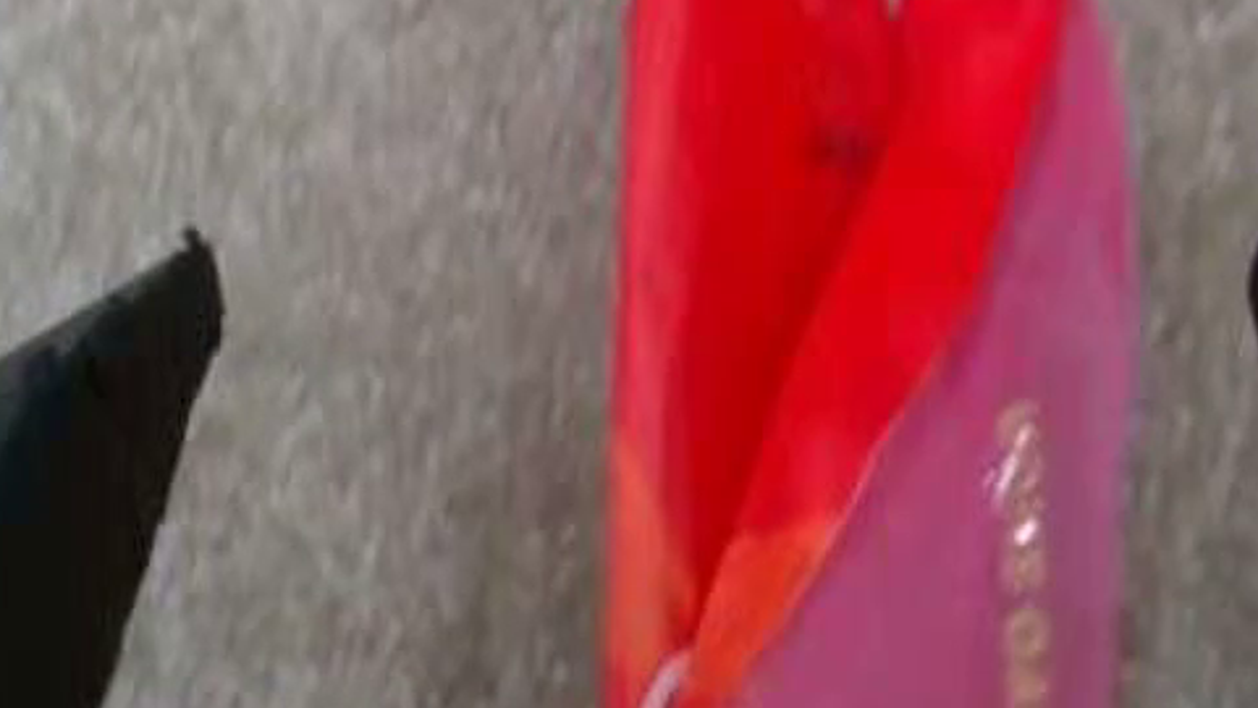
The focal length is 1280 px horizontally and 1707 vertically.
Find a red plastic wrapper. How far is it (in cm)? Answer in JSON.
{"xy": [876, 205], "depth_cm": 14.5}
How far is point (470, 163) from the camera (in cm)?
20.1
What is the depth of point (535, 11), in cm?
21.0
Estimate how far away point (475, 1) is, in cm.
21.3
